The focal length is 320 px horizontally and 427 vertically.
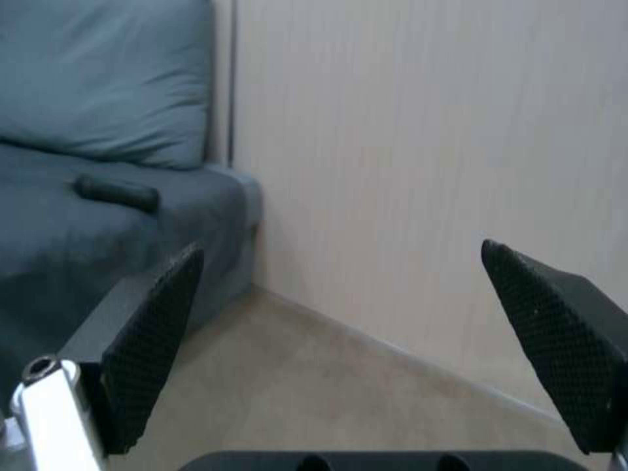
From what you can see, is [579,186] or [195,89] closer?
[579,186]

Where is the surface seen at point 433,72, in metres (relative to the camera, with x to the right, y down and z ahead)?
(0.268, -0.270, 0.716)

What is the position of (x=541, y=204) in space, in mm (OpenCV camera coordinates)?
(490, -47, 684)

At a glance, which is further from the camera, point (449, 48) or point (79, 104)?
point (79, 104)

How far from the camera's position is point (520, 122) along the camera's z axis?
66.7 centimetres

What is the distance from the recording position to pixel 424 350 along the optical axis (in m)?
0.888

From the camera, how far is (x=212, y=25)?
928mm

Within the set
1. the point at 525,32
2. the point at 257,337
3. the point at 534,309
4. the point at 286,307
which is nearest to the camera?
the point at 534,309

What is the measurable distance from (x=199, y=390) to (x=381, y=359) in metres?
0.467

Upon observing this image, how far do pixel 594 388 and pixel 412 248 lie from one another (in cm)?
78.2

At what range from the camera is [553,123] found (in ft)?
2.107

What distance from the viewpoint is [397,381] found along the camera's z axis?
0.805 metres

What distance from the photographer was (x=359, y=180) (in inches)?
33.66

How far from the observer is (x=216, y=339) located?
0.831m

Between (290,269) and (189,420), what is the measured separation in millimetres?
472

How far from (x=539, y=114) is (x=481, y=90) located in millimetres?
116

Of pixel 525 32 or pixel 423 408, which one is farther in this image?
pixel 423 408

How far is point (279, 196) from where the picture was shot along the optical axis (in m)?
0.978

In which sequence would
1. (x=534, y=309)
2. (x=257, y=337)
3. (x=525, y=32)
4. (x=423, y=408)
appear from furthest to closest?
(x=257, y=337), (x=423, y=408), (x=525, y=32), (x=534, y=309)

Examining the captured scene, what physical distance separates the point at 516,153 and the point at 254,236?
74.1cm

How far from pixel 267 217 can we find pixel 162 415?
51.6 centimetres

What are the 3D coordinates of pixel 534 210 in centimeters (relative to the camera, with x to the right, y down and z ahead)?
(48.1, -3.8, 69.3)

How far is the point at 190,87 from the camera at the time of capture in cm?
91.7
